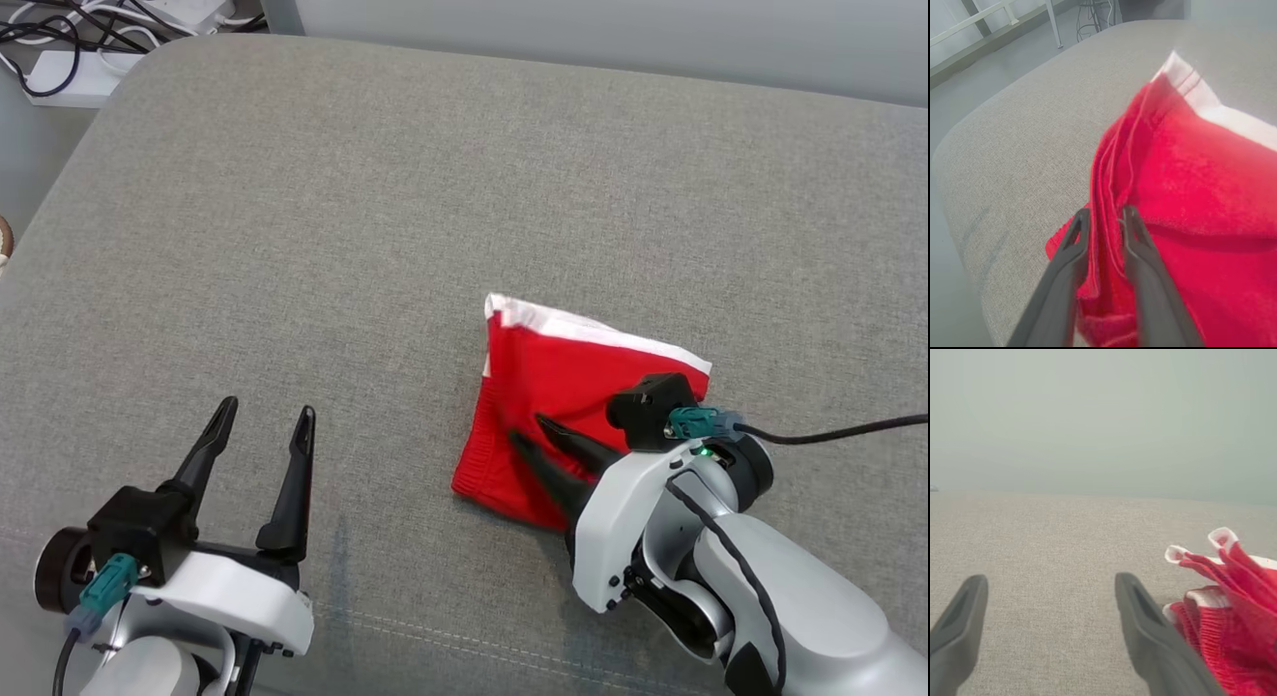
nearest to cam (the spot at (975, 621)|the garment at (1266, 618))	The spot at (975, 621).
closer to camera (the spot at (1047, 644) vs the spot at (1182, 397))	The spot at (1047, 644).
farther item, the spot at (1078, 679) vs the spot at (1127, 463)	The spot at (1127, 463).
farther from viewpoint the spot at (1068, 542) vs the spot at (995, 675)	The spot at (1068, 542).
